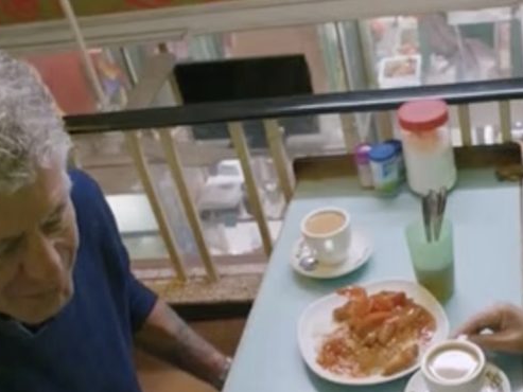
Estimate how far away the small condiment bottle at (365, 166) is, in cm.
177.8
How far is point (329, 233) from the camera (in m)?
1.62
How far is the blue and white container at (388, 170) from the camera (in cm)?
174.3
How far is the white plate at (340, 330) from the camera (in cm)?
150.1
